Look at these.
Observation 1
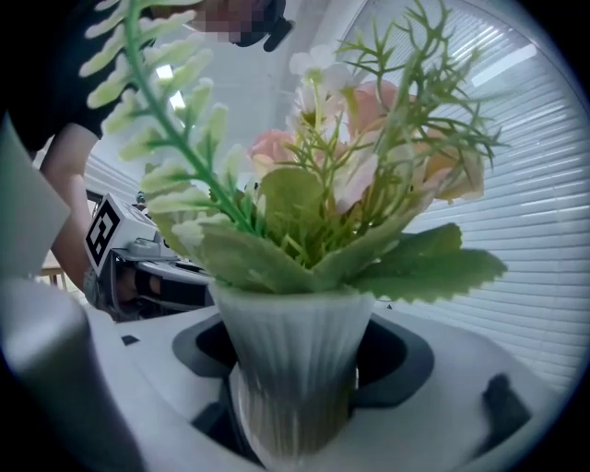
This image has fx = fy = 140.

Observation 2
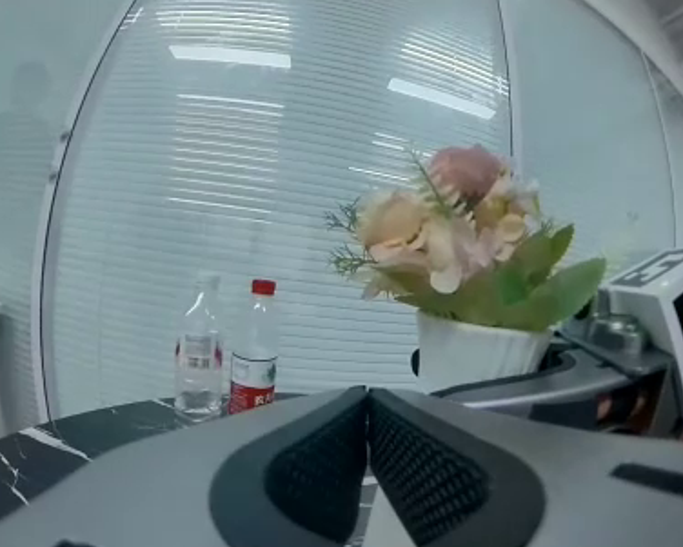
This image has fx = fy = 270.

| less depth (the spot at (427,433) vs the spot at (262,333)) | the spot at (427,433) |
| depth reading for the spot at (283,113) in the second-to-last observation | 2.21 metres |
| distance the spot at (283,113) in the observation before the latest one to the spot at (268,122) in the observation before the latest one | 0.37 metres |
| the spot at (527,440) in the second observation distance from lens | 0.06 metres |
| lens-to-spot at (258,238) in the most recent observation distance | 0.55 metres |
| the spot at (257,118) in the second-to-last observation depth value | 2.28 metres |
